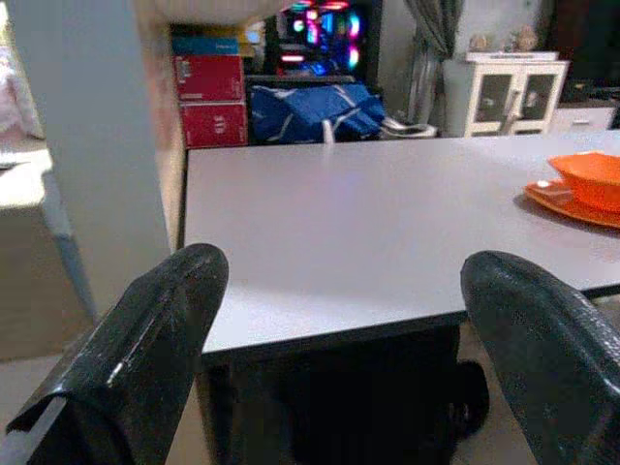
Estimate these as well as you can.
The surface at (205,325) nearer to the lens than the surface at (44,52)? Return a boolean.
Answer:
true
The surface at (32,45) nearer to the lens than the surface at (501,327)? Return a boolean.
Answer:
false
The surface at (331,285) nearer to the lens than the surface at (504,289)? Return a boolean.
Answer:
false
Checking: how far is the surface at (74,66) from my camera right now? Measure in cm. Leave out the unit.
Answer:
32.4
